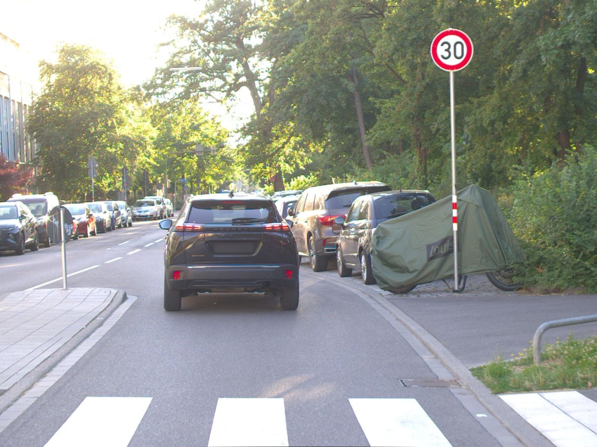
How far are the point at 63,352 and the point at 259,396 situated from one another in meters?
3.20

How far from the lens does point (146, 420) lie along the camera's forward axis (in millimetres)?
8877

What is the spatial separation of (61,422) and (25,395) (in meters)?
1.18

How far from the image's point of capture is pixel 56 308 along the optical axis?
17268mm

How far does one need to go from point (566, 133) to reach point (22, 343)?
15670 millimetres

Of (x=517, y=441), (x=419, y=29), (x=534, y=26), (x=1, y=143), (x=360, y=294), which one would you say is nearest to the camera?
(x=517, y=441)

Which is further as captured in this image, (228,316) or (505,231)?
(505,231)

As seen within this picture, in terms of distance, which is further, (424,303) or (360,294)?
(360,294)

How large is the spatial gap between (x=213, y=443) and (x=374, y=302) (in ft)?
33.9

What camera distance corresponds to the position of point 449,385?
10.7 metres

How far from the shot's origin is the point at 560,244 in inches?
693

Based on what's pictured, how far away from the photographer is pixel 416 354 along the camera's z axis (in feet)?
41.5

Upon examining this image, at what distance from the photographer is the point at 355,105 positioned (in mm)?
47123

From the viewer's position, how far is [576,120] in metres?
25.2

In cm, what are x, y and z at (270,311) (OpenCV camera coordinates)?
(-37, 117, 1695)

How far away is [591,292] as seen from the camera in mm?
17271

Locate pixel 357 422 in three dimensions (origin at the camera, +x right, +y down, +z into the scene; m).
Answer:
(0.41, 1.38, 8.89)

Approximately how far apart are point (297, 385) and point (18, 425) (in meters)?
2.70

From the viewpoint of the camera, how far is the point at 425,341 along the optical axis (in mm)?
13757

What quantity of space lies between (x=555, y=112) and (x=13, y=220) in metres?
18.9

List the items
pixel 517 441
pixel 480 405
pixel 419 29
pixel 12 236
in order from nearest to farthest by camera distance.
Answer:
1. pixel 517 441
2. pixel 480 405
3. pixel 419 29
4. pixel 12 236

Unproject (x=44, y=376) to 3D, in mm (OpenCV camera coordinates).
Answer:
(-2157, 1290, 10873)

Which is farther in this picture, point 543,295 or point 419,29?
point 419,29
